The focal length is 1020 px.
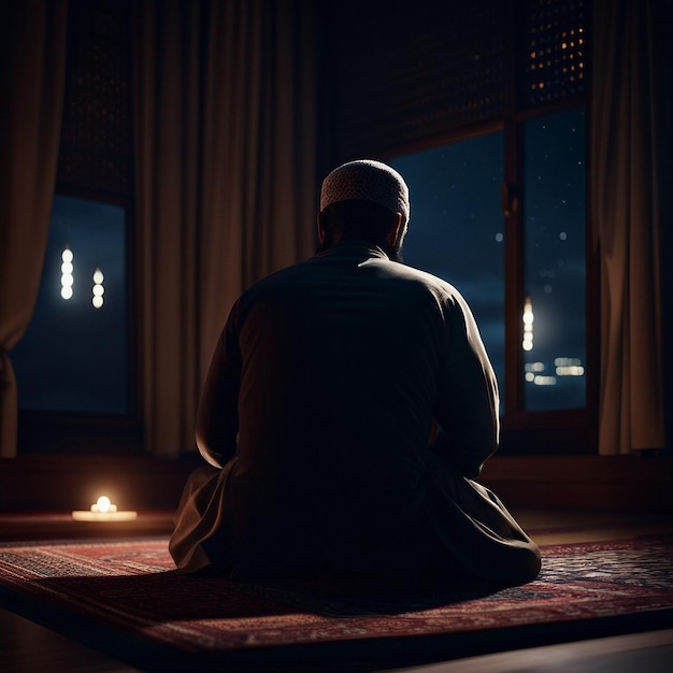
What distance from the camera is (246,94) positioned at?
5.72 metres

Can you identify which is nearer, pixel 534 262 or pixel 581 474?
pixel 581 474

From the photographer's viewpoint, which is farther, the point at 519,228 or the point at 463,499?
the point at 519,228

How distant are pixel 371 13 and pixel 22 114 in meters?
2.18

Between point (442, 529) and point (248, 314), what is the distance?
563 mm

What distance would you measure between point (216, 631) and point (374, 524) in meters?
0.47

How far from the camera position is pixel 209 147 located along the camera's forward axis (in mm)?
5625

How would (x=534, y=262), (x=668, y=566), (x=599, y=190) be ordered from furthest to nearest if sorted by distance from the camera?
1. (x=534, y=262)
2. (x=599, y=190)
3. (x=668, y=566)

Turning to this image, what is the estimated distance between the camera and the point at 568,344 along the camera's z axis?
8305 mm

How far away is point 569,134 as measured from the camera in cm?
826

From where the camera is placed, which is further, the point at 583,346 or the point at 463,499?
the point at 583,346

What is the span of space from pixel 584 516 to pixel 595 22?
87.4 inches

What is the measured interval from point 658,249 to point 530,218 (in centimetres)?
118

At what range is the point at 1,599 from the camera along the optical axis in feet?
6.75

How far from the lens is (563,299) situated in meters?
8.70

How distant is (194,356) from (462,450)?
3620mm

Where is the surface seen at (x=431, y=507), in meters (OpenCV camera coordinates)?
(0.18, 0.33, 1.96)

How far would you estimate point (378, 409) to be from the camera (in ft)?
6.22

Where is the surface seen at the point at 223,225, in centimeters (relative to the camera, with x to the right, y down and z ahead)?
(-63, -61, 564)

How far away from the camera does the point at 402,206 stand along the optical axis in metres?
2.11

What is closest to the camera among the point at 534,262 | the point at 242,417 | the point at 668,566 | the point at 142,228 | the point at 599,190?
the point at 242,417

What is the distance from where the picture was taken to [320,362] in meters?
1.91

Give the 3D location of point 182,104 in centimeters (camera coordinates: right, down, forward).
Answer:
(-84, -127, 559)
